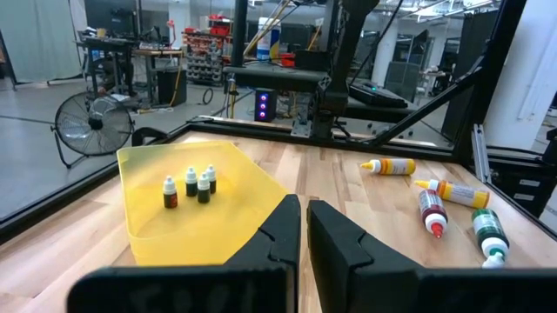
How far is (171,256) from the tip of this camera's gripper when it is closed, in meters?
0.235

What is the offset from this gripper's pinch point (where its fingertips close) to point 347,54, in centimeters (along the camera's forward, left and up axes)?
(51.6, -13.8, 25.3)

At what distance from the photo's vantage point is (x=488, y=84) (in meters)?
0.664

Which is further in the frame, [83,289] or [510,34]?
[510,34]

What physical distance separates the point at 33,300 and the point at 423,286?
0.410m

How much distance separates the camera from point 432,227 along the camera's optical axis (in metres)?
0.434

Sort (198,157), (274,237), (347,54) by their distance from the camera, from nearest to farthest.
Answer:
(274,237) < (198,157) < (347,54)

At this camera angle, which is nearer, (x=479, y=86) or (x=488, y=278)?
(x=488, y=278)

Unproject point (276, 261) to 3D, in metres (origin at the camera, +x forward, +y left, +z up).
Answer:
(0.059, 0.001, -0.021)

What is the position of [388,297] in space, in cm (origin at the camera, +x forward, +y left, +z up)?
(4.5, -1.7, -2.2)

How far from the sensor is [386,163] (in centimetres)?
62.3

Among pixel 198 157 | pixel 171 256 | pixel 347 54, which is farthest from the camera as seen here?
pixel 347 54

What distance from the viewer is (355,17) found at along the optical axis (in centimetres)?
58.6

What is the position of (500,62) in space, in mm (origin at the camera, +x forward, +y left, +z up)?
(637, -503, 222)

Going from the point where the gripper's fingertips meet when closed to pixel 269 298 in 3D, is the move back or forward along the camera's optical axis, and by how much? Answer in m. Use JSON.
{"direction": "back", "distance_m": 0.074}

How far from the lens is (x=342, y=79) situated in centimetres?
65.6

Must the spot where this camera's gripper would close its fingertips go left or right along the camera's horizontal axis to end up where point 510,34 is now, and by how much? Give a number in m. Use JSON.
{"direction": "right", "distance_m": 0.490}

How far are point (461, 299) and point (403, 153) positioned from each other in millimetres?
804

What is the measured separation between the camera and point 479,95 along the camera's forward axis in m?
0.680

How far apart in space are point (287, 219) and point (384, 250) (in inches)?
1.10

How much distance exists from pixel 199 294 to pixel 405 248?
1.458ft

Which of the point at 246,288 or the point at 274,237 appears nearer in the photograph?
the point at 246,288

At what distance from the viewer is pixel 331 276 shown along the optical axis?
0.073 meters

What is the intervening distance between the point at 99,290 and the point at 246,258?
0.030 meters

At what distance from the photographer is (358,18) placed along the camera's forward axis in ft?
1.920

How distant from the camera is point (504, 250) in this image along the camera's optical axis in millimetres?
383
